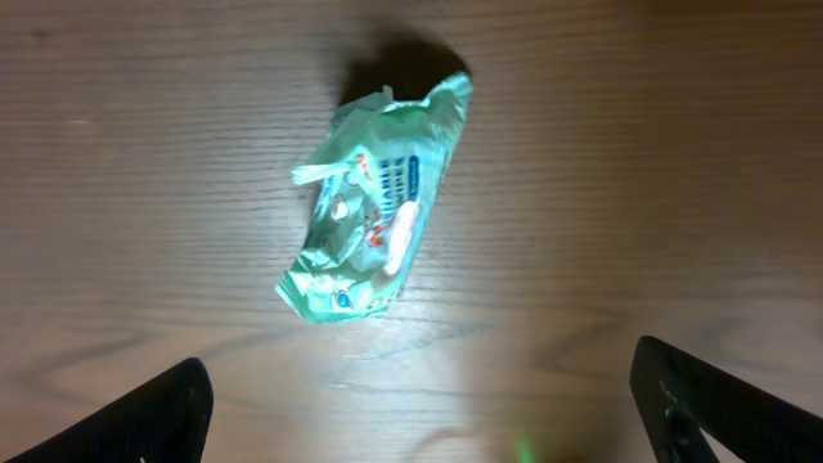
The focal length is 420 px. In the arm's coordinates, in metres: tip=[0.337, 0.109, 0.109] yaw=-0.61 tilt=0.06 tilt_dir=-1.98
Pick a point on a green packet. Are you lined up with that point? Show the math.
Green packet: at (381, 161)
Going straight down, the gripper lands at: (406, 227)
Gap right in the picture ≈ -0.009 m
Gap up in the picture ≈ 0.027 m
Picture right, in the arm's axes = (cos(yaw), sin(yaw)) = (cos(-0.61), sin(-0.61)) = (0.820, -0.573)
Picture up, in the arm's axes = (-sin(yaw), cos(yaw)) = (0.573, 0.820)
Move = gap right × picture right + gap up × picture up = -0.009 × (0.820, -0.573) + 0.027 × (0.573, 0.820) = (0.008, 0.027) m
Target = tip + move = (0.337, 0.109) + (0.008, 0.027) = (0.345, 0.136) m
Length of the move = √(0.008² + 0.027²) = 0.028 m
Lined up (within 0.02 m)? 0.028 ≥ 0.02, so no
